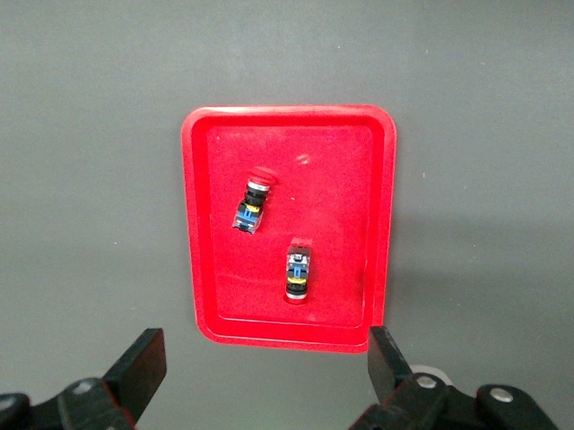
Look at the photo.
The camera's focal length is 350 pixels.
Is the red tray at pixel <329, 154> less than 60 centimeters away from the gripper tips or not?
Answer:
Yes
